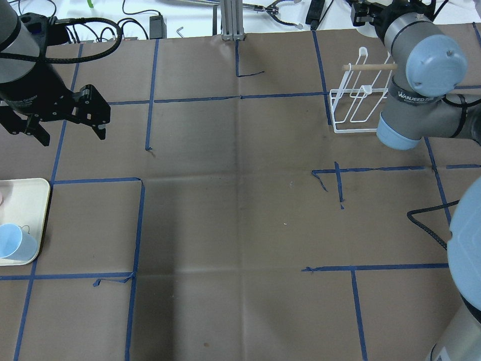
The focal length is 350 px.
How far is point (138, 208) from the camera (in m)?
0.863
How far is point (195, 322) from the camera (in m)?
0.744
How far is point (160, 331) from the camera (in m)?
0.743
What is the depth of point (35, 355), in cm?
74.1
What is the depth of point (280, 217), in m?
0.835
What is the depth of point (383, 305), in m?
0.742
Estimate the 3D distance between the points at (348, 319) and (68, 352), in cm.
59.5
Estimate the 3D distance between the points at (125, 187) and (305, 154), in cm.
46.9
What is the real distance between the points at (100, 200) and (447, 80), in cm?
76.3
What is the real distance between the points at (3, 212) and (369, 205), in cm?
90.0
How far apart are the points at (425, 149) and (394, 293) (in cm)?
37.4
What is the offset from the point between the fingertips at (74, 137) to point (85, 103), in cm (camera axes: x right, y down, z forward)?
5.5, -3.5, -8.8
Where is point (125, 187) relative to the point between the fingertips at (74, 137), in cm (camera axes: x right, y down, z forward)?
-1.4, 8.8, 32.0
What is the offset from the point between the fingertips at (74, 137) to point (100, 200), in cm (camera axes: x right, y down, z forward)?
-7.2, 12.0, 30.5
